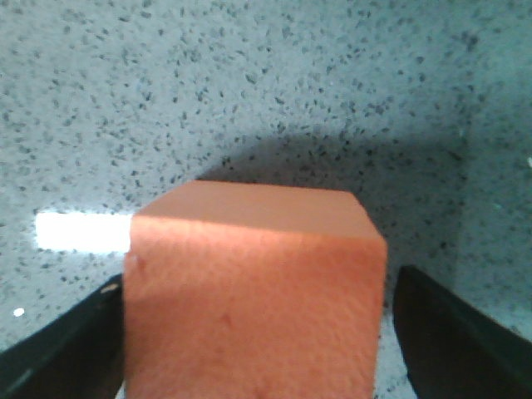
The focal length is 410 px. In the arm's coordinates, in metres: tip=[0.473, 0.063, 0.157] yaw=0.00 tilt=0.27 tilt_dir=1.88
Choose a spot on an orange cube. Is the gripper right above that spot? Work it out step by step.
Orange cube: at (254, 290)
Going straight down, the gripper lands at: (273, 302)
Gap right in the picture ≈ -0.002 m
Gap up in the picture ≈ 0.011 m
Picture right, in the arm's axes = (cos(yaw), sin(yaw)) = (cos(0.00), sin(0.00)) = (1.000, 0.000)
Picture up, in the arm's axes = (-sin(yaw), cos(yaw)) = (0.000, 1.000)
Move = gap right × picture right + gap up × picture up = -0.002 × (1.000, 0.000) + 0.011 × (0.000, 1.000) = (-0.002, 0.011) m
New position = tip + move = (0.473, 0.063) + (-0.002, 0.011) = (0.471, 0.074) m
Distance to move = √((-0.002)² + 0.011²) = 0.011 m
Lined up (within 0.02 m)? 0.011 < 0.02, so yes
